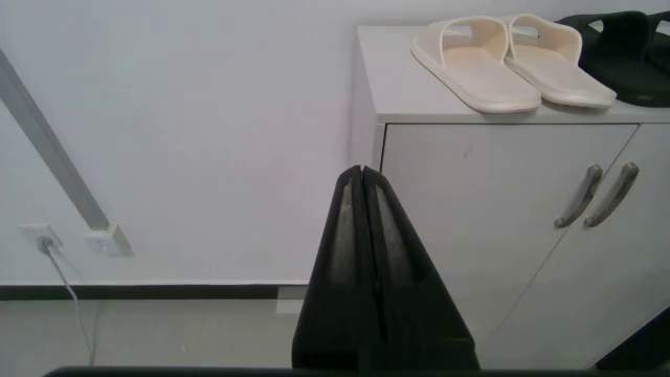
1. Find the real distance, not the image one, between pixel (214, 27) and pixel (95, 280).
643 mm
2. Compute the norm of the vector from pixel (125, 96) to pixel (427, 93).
427 mm
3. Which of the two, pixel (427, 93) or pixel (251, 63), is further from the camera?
pixel (251, 63)
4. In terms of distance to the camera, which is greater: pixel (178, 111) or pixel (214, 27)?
pixel (178, 111)
